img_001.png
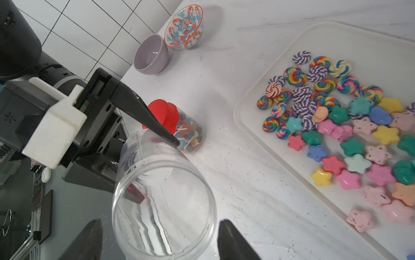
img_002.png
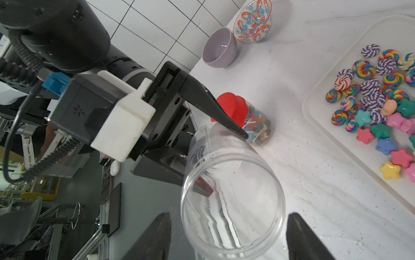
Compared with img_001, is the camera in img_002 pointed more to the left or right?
Left.
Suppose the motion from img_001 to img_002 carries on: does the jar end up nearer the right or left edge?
Right.
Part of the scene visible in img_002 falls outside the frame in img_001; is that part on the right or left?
Left.
